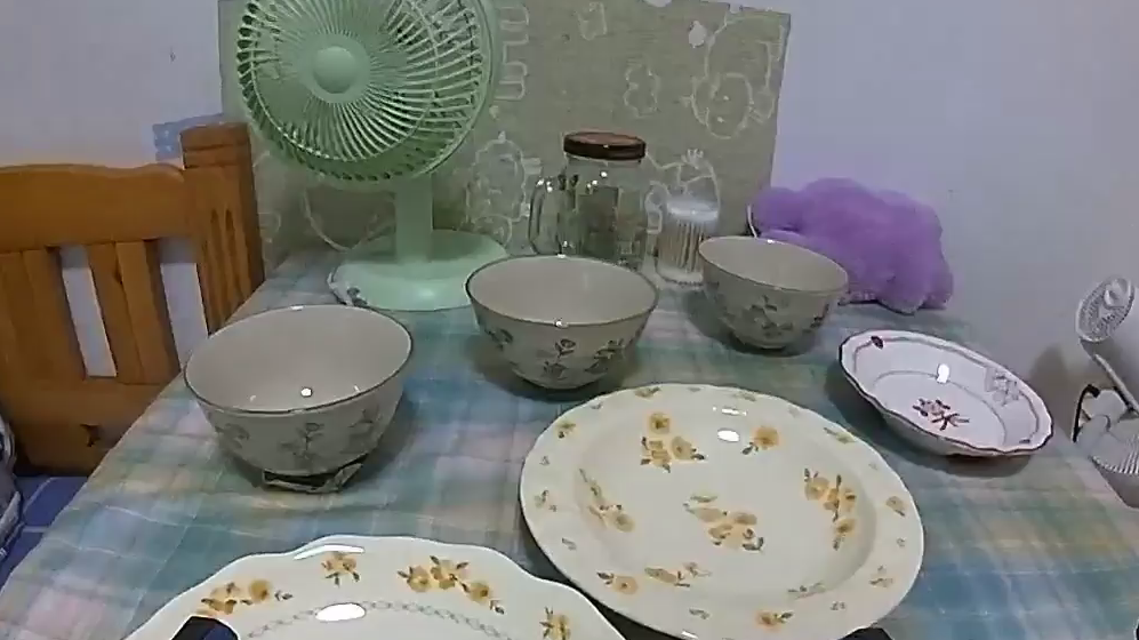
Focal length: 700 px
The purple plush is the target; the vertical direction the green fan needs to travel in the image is down.
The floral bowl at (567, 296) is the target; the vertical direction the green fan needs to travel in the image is down.
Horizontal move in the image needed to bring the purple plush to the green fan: left.
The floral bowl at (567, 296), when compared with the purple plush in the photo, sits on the left.
